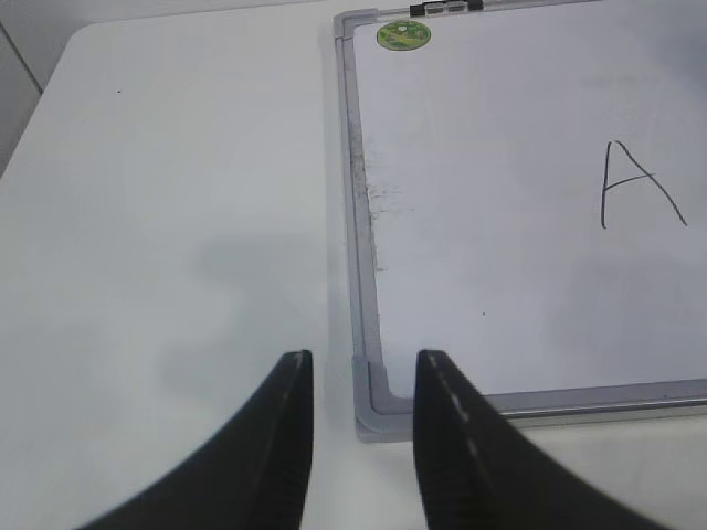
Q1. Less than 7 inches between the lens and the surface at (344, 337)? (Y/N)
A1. N.

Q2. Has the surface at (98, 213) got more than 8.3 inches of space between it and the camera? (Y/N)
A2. Y.

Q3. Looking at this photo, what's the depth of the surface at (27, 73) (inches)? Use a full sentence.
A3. The depth of the surface at (27, 73) is 22.8 inches.

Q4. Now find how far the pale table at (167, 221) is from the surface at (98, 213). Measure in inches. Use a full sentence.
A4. The surface at (98, 213) and the pale table at (167, 221) sit about 2.4 inches from each other.

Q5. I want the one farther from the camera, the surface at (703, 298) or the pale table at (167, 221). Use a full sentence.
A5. From the camera's viewpoint, the farther of the surface at (703, 298) and the pale table at (167, 221) is the pale table at (167, 221).

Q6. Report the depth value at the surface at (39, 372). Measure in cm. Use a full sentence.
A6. The distance between the lens and the surface at (39, 372) is 36.5 centimetres.

